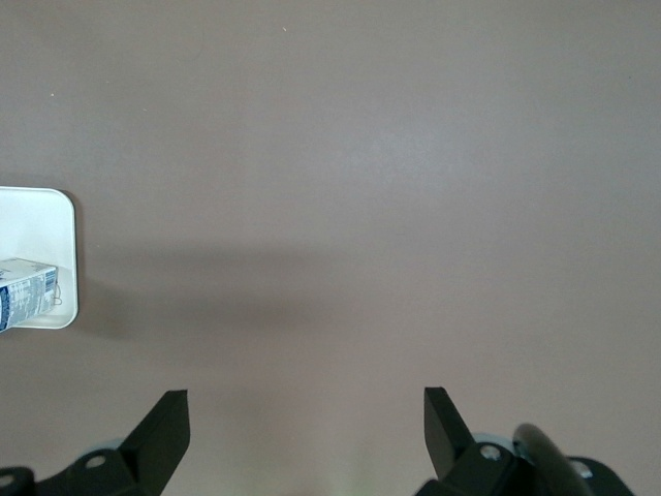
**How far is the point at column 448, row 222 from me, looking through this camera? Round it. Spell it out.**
sixty-two centimetres

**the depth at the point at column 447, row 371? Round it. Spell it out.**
sixty-five centimetres

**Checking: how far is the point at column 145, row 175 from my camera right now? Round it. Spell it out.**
sixty-one centimetres

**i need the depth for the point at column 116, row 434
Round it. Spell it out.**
sixty-seven centimetres

